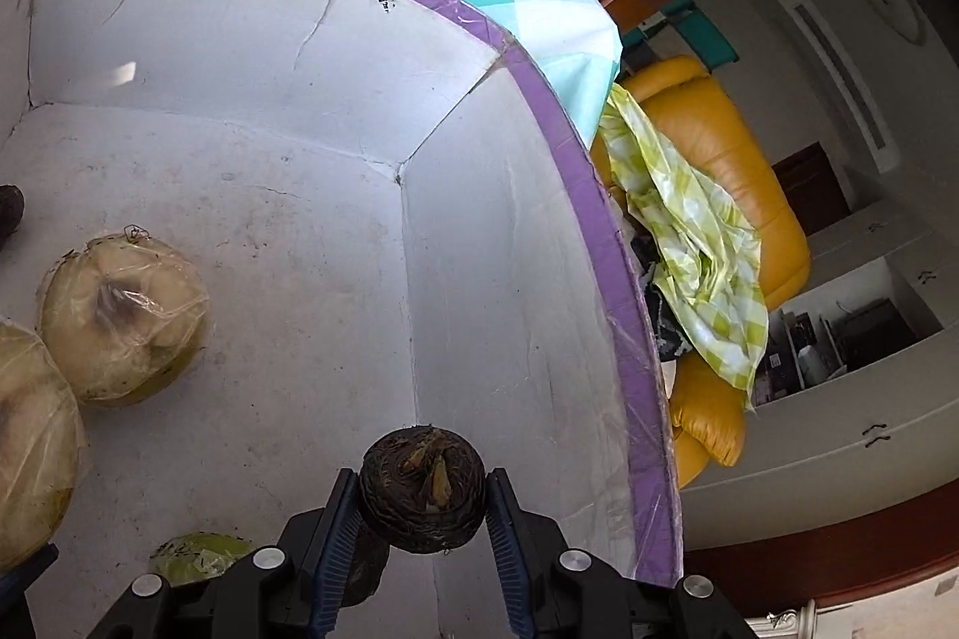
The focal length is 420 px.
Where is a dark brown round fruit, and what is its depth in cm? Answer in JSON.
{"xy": [422, 475], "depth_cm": 10.7}
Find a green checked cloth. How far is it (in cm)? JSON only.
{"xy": [710, 250], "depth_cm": 72.0}
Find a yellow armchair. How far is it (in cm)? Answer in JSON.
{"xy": [676, 92], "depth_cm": 79.7}
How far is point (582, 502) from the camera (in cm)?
12.2
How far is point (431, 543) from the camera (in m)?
0.104
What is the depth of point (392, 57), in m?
0.161
